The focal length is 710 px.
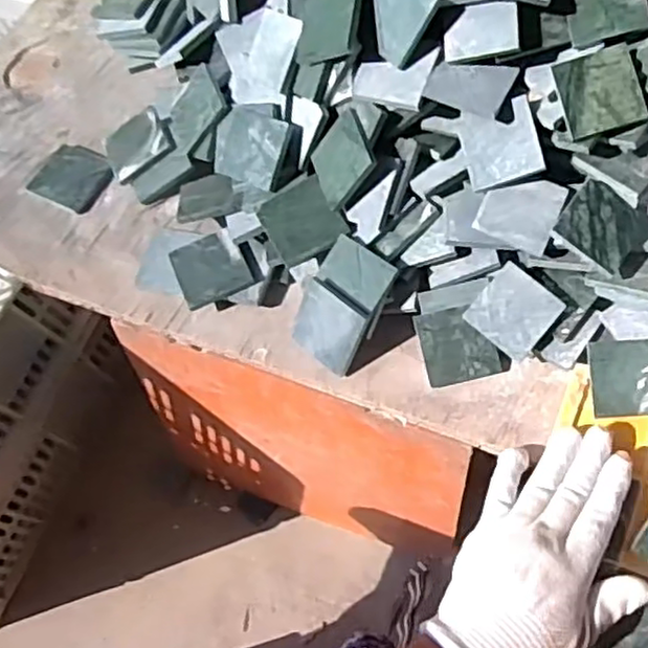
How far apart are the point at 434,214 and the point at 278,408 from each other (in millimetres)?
317

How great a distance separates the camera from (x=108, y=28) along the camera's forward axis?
0.632 m

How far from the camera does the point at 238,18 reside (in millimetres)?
548

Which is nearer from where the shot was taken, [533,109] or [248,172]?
[533,109]

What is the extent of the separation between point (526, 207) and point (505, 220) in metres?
0.016

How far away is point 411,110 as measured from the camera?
46.2 cm

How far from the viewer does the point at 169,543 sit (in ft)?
3.200

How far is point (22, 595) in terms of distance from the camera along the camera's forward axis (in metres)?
0.944

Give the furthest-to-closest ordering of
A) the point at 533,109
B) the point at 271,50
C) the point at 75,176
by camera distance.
the point at 75,176 > the point at 271,50 > the point at 533,109

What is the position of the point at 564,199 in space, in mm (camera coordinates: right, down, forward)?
(161, -82, 451)

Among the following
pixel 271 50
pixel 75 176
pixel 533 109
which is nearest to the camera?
pixel 533 109

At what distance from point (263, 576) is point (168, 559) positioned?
13.1cm

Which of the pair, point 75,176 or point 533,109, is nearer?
point 533,109

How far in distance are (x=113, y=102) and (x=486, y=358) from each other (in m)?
0.380

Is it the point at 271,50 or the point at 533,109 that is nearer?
the point at 533,109

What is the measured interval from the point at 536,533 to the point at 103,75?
20.08 inches

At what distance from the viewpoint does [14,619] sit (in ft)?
3.081

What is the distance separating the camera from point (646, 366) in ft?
1.380

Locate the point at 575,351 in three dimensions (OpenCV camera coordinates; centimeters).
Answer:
(16.8, 1.8, 44.8)

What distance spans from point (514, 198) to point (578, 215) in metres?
0.044

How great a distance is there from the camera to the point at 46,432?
93.0cm

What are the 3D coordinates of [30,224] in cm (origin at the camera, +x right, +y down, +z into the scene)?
(-20.9, -7.3, 58.3)

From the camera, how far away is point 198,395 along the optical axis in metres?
0.784
